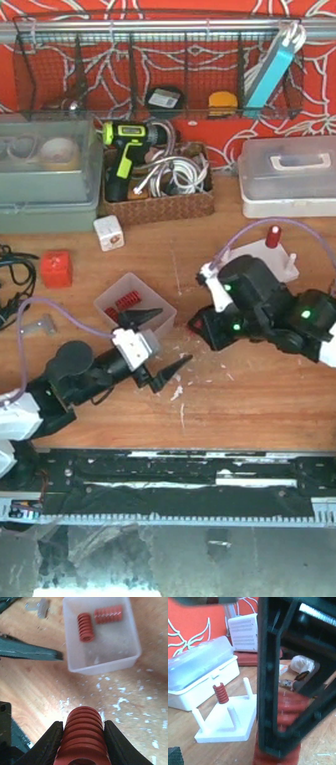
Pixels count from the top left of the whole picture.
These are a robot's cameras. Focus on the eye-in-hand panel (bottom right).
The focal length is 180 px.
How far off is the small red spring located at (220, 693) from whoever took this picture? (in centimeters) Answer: 46.5
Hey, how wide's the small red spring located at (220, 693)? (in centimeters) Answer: 3.0
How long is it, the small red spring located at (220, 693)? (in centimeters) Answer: 5.1
